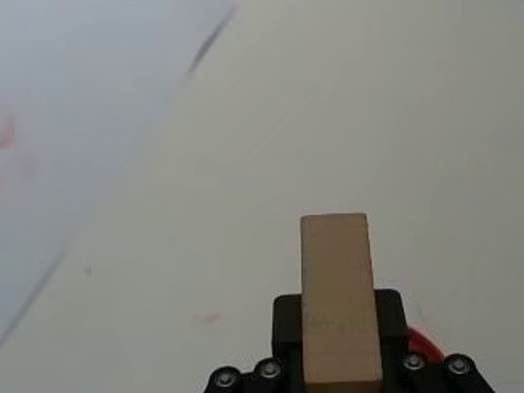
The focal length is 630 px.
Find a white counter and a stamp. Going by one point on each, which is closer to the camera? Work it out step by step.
White counter: at (497, 135), depth ≈ 27.7 cm
Stamp: at (335, 284), depth ≈ 16.1 cm
Depths: 16.1 < 27.7
Closer: stamp
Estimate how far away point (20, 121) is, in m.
0.27
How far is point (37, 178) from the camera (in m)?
0.25
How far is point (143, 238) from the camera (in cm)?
23.7
